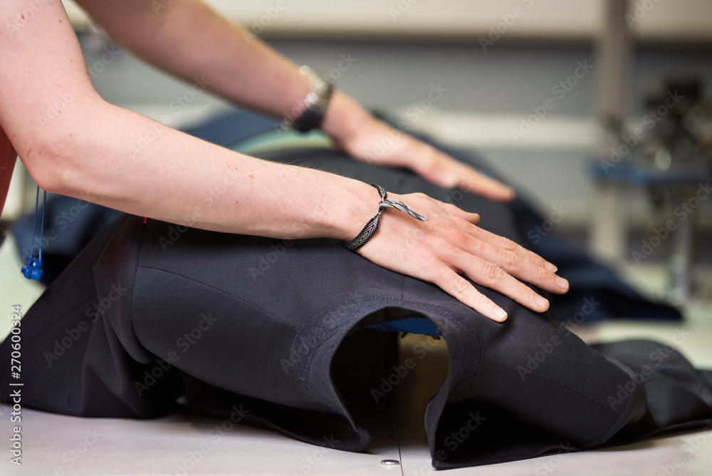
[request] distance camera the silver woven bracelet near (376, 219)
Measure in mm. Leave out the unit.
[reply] 769
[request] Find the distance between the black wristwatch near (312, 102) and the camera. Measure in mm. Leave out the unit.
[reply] 1116
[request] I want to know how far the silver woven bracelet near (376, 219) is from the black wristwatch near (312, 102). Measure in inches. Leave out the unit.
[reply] 14.8
